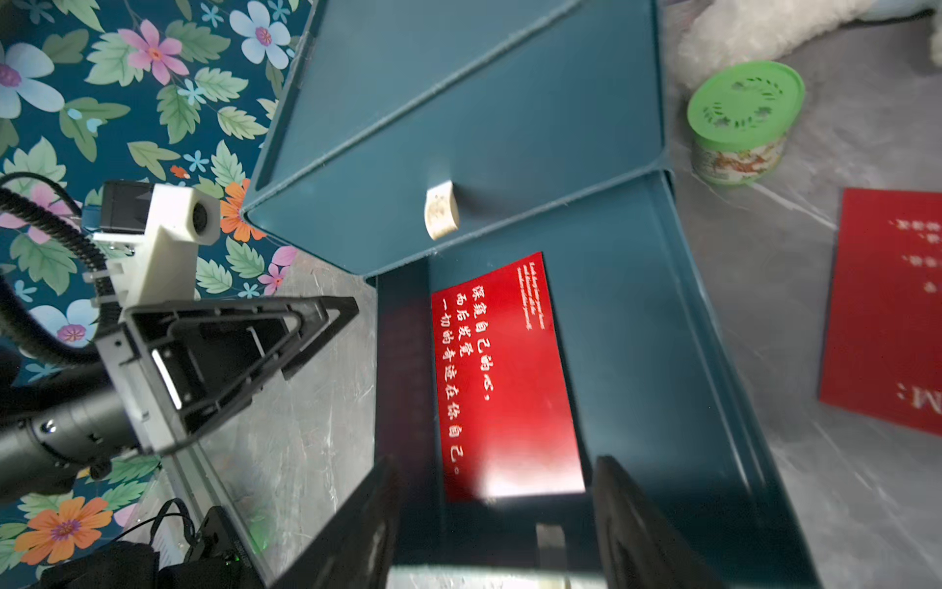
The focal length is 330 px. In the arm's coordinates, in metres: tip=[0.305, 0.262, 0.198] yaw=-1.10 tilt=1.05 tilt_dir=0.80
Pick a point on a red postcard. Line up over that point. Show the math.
Red postcard: pixel (505, 415)
Where the gripper would land: (607, 482)
Gap right in the image ≈ -0.043 m
Gap up in the image ≈ 0.035 m
Image right, in the arm's axes = (cos(yaw), sin(yaw)) = (cos(-1.10), sin(-1.10)) = (0.454, -0.891)
Image up, in the arm's axes = (-sin(yaw), cos(yaw)) = (0.891, 0.454)
Move = gap right × image right + gap up × image up = -0.043 × (0.454, -0.891) + 0.035 × (0.891, 0.454) = (0.012, 0.054) m
Goal = tip + move = (0.305, 0.262) + (0.012, 0.054) = (0.317, 0.316) m
Distance to move = √(0.012² + 0.054²) = 0.055 m
Already lined up (within 0.02 m)? 0.055 ≥ 0.02, so no
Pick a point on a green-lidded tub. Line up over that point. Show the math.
Green-lidded tub: pixel (744, 107)
Where the gripper would land: (607, 482)
Gap right in the image ≈ 0.143 m
Gap up in the image ≈ 0.220 m
Image right, in the arm's axes = (cos(yaw), sin(yaw)) = (cos(-1.10), sin(-1.10)) = (0.454, -0.891)
Image up, in the arm's axes = (-sin(yaw), cos(yaw)) = (0.891, 0.454)
Move = gap right × image right + gap up × image up = 0.143 × (0.454, -0.891) + 0.220 × (0.891, 0.454) = (0.261, -0.028) m
Goal = tip + move = (0.305, 0.262) + (0.261, -0.028) = (0.566, 0.234) m
Distance to move = √(0.261² + (-0.028)²) = 0.262 m
Already lined up (within 0.02 m)? 0.262 ≥ 0.02, so no
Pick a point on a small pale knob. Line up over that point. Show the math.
Small pale knob: pixel (443, 222)
Where the gripper would land: (607, 482)
Gap right in the image ≈ -0.013 m
Gap up in the image ≈ 0.087 m
Image right, in the arm's axes = (cos(yaw), sin(yaw)) = (cos(-1.10), sin(-1.10)) = (0.454, -0.891)
Image up, in the arm's axes = (-sin(yaw), cos(yaw)) = (0.891, 0.454)
Move = gap right × image right + gap up × image up = -0.013 × (0.454, -0.891) + 0.087 × (0.891, 0.454) = (0.072, 0.051) m
Goal = tip + move = (0.305, 0.262) + (0.072, 0.051) = (0.377, 0.313) m
Distance to move = √(0.072² + 0.051²) = 0.088 m
Already lined up (within 0.02 m)? 0.088 ≥ 0.02, so no
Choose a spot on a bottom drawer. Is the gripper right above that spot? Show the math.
Bottom drawer: pixel (701, 483)
Where the gripper would land: (607, 482)
Gap right in the image ≈ 0.057 m
Gap up in the image ≈ 0.000 m
Image right, in the arm's axes = (cos(yaw), sin(yaw)) = (cos(-1.10), sin(-1.10)) = (0.454, -0.891)
Image up, in the arm's axes = (-sin(yaw), cos(yaw)) = (0.891, 0.454)
Move = gap right × image right + gap up × image up = 0.057 × (0.454, -0.891) + 0.000 × (0.891, 0.454) = (0.026, -0.051) m
Goal = tip + move = (0.305, 0.262) + (0.026, -0.051) = (0.331, 0.211) m
Distance to move = √(0.026² + (-0.051)²) = 0.057 m
Lined up (within 0.02 m)? 0.057 ≥ 0.02, so no
